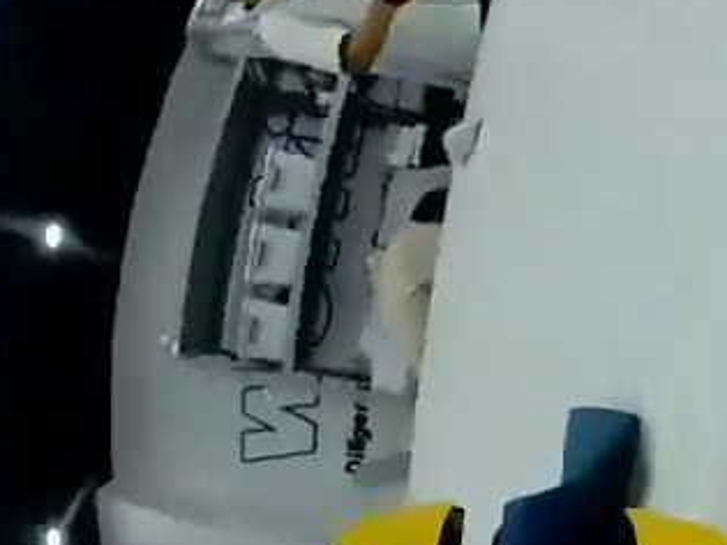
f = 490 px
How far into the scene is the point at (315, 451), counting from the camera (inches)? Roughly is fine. Estimated at 105 inches.
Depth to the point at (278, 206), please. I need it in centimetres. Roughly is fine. Looks like 220 centimetres.
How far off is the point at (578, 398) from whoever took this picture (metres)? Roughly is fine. About 0.22 metres from the camera.
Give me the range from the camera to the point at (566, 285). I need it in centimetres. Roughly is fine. 26 centimetres.
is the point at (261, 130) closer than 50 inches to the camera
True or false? false
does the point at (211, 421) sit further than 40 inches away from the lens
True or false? true
